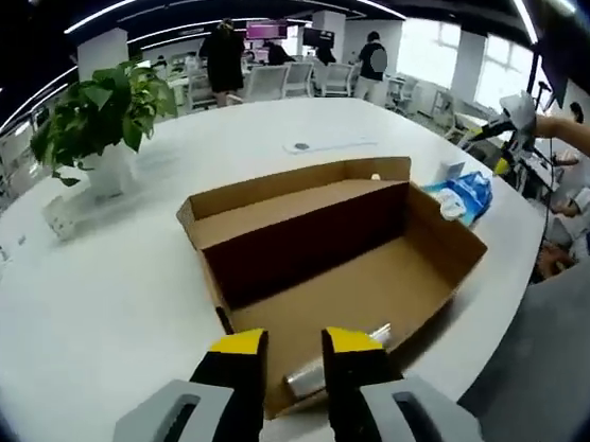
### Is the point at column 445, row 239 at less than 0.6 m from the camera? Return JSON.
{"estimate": true}

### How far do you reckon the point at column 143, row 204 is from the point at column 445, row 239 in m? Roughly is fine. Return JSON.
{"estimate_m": 0.53}

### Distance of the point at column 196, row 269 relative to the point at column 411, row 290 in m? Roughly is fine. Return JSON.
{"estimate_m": 0.29}

